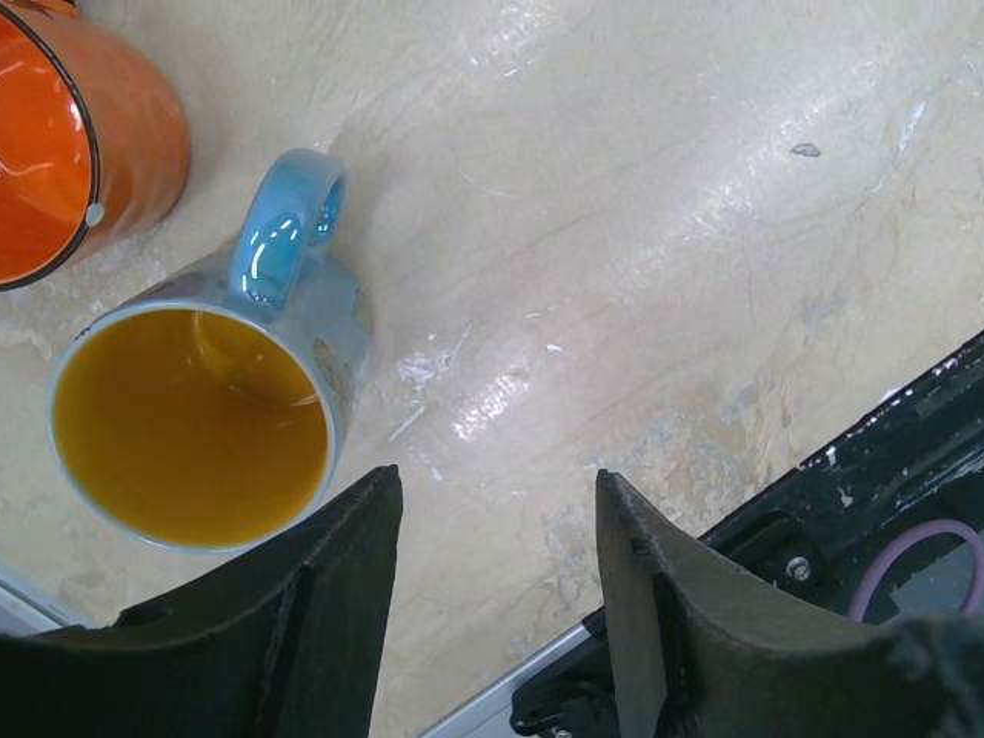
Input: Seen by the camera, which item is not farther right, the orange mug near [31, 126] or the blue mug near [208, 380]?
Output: The orange mug.
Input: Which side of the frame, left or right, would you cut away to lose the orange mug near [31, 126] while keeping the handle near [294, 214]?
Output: Left.
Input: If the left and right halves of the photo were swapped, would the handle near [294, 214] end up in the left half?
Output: No.
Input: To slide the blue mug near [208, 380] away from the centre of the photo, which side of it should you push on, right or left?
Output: Right.
